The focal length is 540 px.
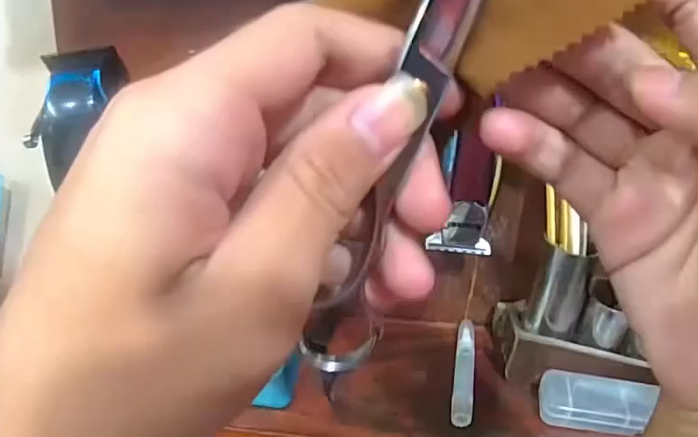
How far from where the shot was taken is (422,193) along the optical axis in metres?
0.125

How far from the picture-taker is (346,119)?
113mm

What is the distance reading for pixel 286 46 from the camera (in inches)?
4.14

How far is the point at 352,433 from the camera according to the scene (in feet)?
0.940

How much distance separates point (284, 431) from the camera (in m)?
0.286
